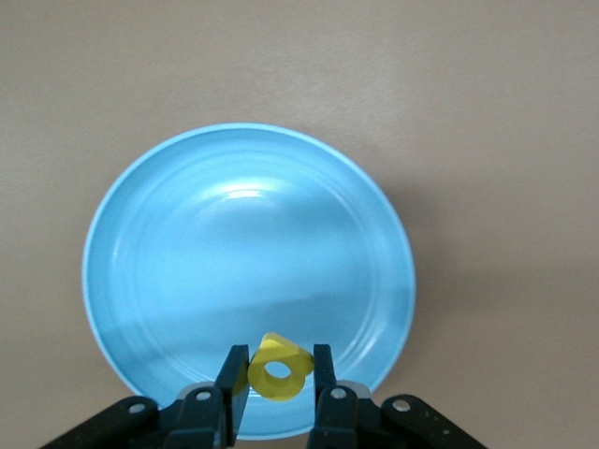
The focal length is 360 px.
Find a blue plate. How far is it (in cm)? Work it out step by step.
Location: (241, 231)
Endpoints: (83, 274), (408, 247)
Size in pixels = √((408 − 83)² + (274 − 247)²) = 326 px
Actual size ≈ 19.1 cm
Distance = focal length × actual size ÷ size in pixels = 360 × 19.1 ÷ 326 = 21.1 cm
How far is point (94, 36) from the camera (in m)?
0.210
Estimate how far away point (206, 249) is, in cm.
22.5
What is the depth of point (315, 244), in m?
0.222
